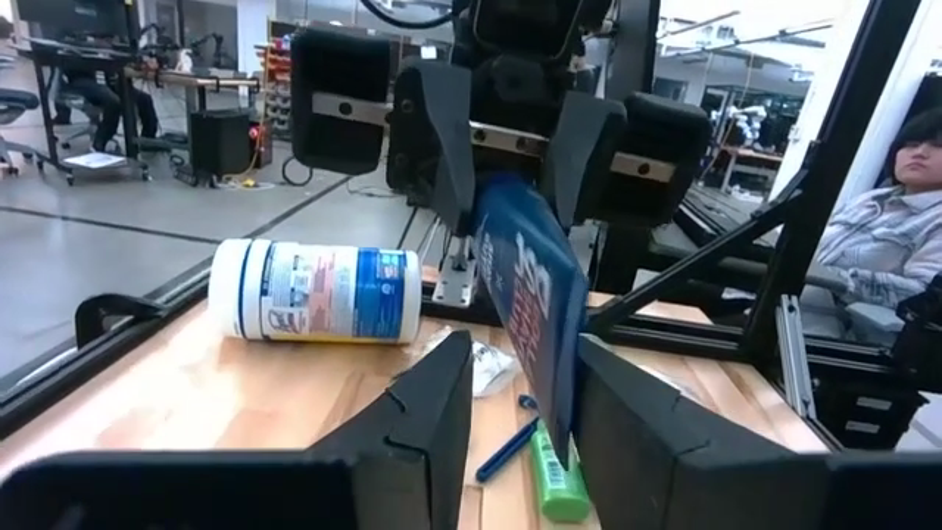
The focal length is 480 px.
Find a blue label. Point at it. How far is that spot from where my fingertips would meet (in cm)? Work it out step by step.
Where the fingertips would meet: pixel (519, 352), depth ~ 11.0 cm
Blue label: pixel (381, 295), depth ~ 50.1 cm
Ahead = object depth - fingertip depth = 50.1 - 11.0 = 39.1 cm
Right of the fingertips ~ -10.8 cm
Down from the fingertips ~ 0.8 cm
Straight-line distance = sqrt(ahead**2 + right**2 + down**2) = sqrt(39.1**2 + (-10.8)**2 + 0.8**2) = 40.6 cm
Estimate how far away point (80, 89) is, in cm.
350.1
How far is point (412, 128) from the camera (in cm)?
19.8
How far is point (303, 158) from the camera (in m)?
0.22
